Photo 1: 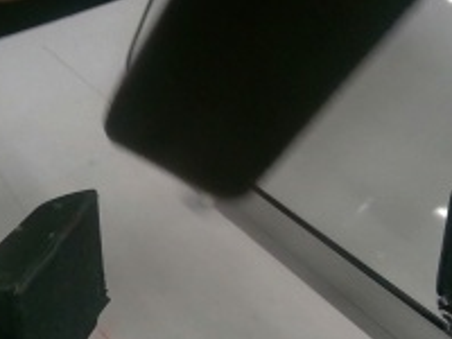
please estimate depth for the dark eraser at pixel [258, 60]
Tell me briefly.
I'd say 118 millimeters.

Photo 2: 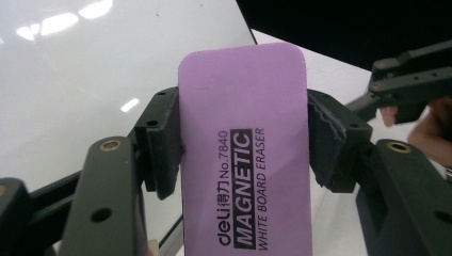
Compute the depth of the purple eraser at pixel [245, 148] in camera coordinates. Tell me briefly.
About 99 millimeters.

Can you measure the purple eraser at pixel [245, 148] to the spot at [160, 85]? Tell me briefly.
Around 106 millimeters, point to point.

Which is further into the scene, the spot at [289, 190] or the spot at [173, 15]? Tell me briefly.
I think the spot at [173, 15].

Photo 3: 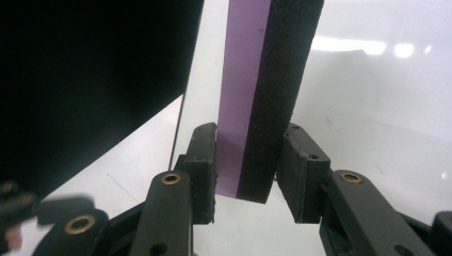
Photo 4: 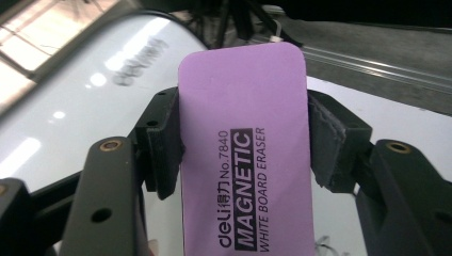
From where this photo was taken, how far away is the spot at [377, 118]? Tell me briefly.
307 millimeters.

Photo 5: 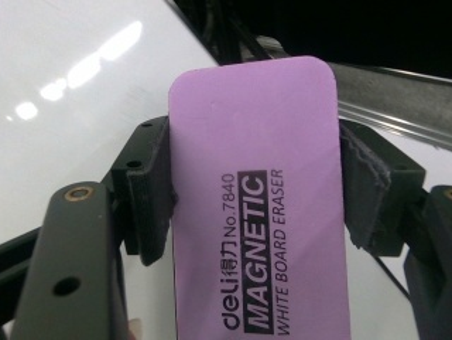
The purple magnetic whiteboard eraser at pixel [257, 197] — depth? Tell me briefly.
I'd estimate 97 millimeters.

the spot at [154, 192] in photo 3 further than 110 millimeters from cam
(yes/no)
no

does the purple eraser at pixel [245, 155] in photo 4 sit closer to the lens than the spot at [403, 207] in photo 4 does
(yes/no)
no

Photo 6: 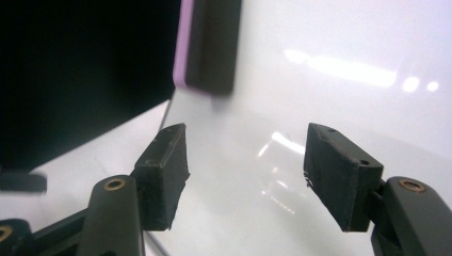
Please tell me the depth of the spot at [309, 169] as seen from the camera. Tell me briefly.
Its depth is about 100 millimeters.

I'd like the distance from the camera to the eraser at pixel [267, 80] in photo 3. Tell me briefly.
It's roughly 84 millimeters from the lens.

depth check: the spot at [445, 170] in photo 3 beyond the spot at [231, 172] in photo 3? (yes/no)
yes

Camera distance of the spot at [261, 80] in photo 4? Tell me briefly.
About 94 millimeters from the camera.

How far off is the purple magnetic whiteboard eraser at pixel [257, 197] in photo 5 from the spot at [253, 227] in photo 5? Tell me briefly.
Roughly 9 millimeters.

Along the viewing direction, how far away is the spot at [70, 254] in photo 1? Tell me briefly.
84 millimeters.

